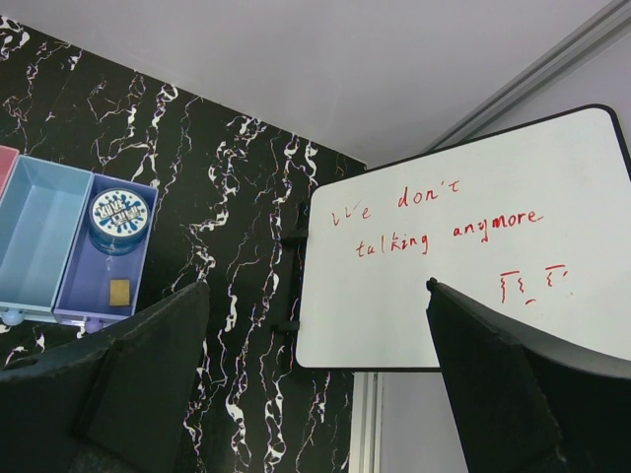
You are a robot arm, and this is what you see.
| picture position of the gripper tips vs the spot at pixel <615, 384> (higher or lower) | Higher |
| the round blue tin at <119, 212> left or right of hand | Left |
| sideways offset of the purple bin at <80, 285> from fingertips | Left 28.8 cm |
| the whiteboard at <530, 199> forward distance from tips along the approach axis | 23.7 cm |
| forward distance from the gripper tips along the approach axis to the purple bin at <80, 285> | 17.8 cm |
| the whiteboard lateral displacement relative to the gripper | Right 24.5 cm |
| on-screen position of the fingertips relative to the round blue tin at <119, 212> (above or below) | Below |
